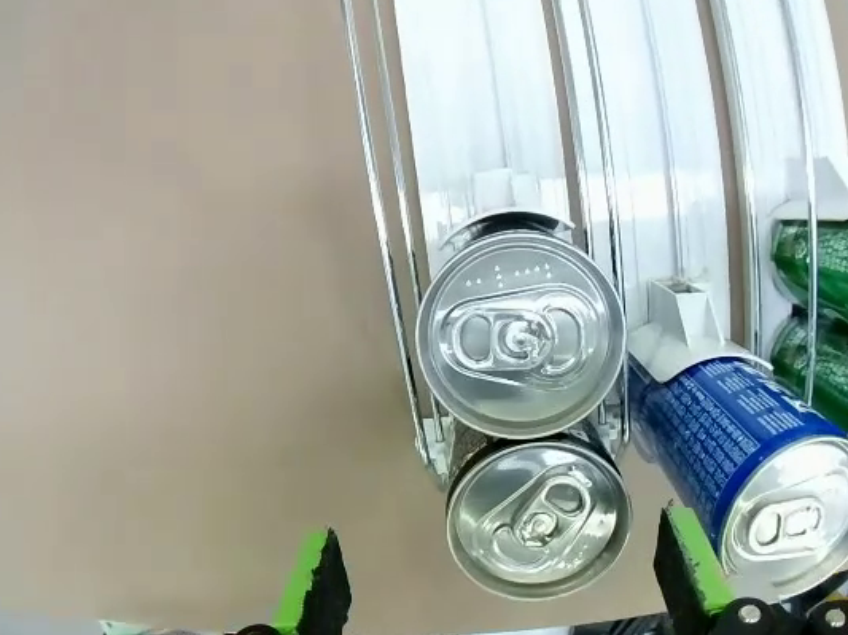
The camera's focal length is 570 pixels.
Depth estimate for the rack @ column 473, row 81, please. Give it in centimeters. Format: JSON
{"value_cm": 22.5}
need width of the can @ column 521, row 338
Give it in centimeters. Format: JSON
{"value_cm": 5.0}
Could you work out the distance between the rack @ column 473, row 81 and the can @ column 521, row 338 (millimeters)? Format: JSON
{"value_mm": 150}
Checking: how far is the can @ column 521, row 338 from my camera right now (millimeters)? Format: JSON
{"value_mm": 139}
